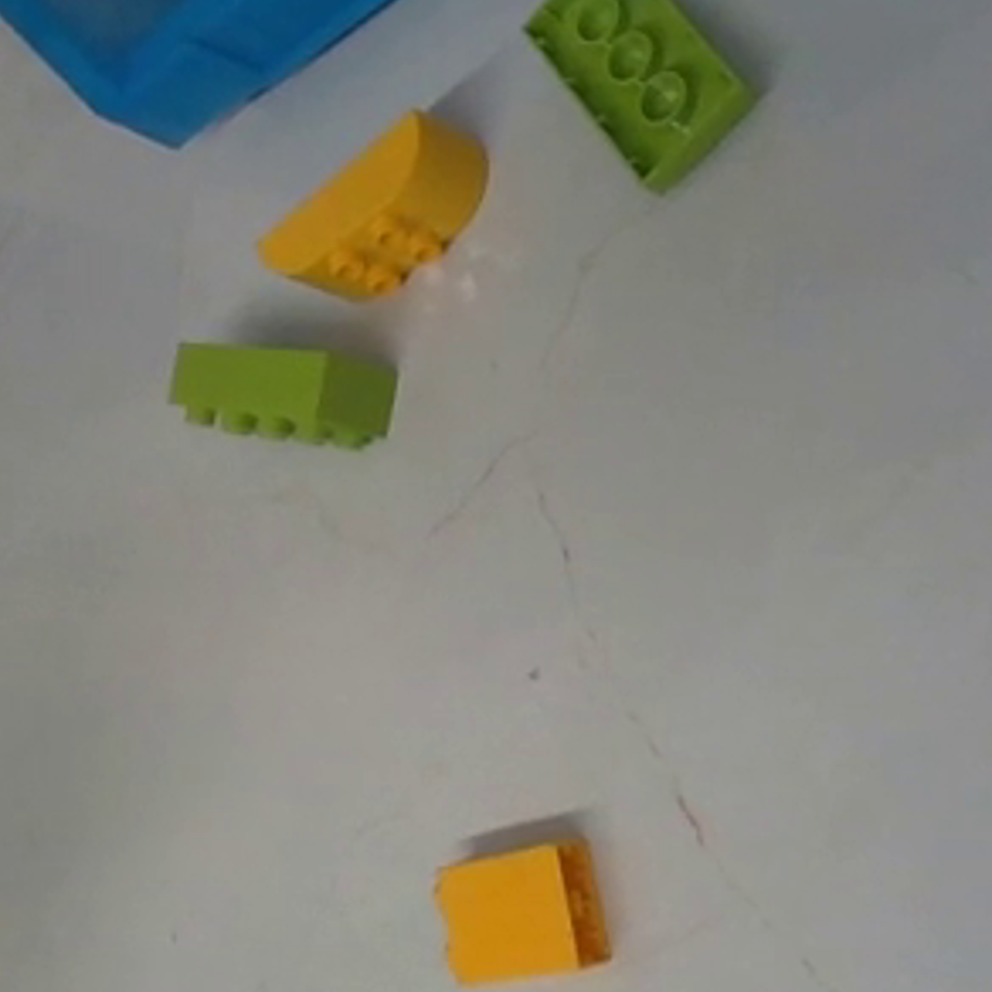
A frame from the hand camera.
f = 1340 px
- If crop_x is updated from the lime green brick at x=630, y=56's center x to the orange lego at x=402, y=198's center x, does the crop move toward the right or left? Answer in JSON.
- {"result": "left"}
- Of the left or right border of the picture, which does the blue tray at x=171, y=28 sit nearer to? Answer in JSON.
- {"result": "left"}
- Pushing the blue tray at x=171, y=28 from its left side in the image, would it travel toward the edge or the middle of the photo? Answer in JSON.
- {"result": "the middle"}
- Is this statement true or false: the lime green brick at x=630, y=56 is not to the left of the orange lego at x=402, y=198? Answer in JSON.
- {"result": "true"}
